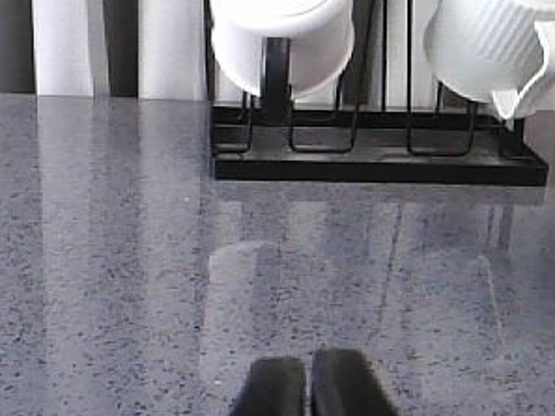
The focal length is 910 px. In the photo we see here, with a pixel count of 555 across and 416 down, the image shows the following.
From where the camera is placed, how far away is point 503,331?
0.413 metres

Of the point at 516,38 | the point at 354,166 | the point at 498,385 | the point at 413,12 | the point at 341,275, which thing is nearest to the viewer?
the point at 498,385

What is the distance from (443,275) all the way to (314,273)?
2.61 inches

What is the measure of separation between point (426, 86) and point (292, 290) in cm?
38.3

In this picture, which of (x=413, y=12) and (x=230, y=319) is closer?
(x=230, y=319)

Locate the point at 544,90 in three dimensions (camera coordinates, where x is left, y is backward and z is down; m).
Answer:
(-0.160, -0.542, -0.071)

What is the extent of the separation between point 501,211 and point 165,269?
0.214 metres

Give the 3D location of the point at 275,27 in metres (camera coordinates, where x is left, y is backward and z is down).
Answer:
(0.001, -0.512, -0.102)

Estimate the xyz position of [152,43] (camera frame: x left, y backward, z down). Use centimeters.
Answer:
(10.3, -75.9, -13.6)

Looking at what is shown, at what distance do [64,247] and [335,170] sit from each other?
0.618ft

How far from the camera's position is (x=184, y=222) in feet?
1.703

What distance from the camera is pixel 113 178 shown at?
1.910ft

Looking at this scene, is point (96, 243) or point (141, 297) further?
point (96, 243)

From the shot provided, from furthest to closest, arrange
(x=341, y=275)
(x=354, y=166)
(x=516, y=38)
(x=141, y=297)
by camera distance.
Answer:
(x=354, y=166) → (x=516, y=38) → (x=341, y=275) → (x=141, y=297)

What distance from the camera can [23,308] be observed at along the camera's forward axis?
420mm

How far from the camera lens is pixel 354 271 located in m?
0.467

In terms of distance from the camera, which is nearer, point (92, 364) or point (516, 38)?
point (92, 364)

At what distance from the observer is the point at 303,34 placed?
0.518 m

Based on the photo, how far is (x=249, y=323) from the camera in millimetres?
413

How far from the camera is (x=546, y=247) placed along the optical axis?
1.650 ft

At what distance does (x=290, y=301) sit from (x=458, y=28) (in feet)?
0.745

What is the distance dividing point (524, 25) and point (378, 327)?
0.219 m

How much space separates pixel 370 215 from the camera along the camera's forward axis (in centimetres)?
53.8
